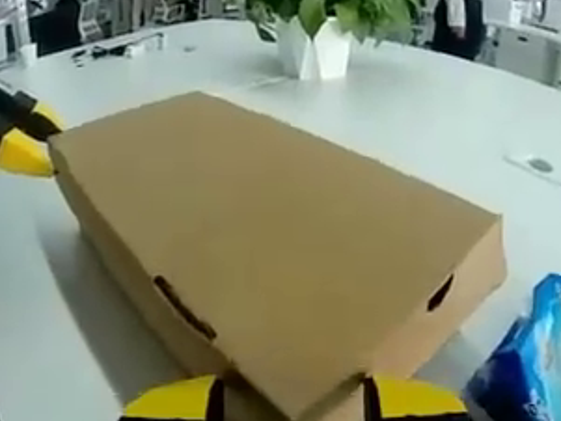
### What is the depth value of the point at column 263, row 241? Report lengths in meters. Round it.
0.16

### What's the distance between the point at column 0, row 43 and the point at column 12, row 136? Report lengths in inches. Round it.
84

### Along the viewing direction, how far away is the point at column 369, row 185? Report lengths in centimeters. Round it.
20

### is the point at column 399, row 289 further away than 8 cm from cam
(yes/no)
yes

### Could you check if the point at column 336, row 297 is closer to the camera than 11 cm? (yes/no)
no

